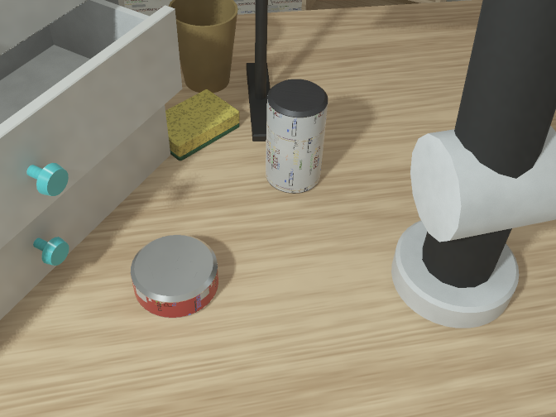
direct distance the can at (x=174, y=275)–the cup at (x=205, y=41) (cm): 33.3
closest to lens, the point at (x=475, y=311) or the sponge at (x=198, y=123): point at (x=475, y=311)
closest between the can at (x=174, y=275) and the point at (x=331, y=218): can at (x=174, y=275)
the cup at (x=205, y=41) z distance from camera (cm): 83.3
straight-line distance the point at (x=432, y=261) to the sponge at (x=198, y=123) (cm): 34.2
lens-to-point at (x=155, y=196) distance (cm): 76.7
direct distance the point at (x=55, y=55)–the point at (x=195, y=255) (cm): 28.7
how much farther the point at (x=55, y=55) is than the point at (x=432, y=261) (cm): 10.2
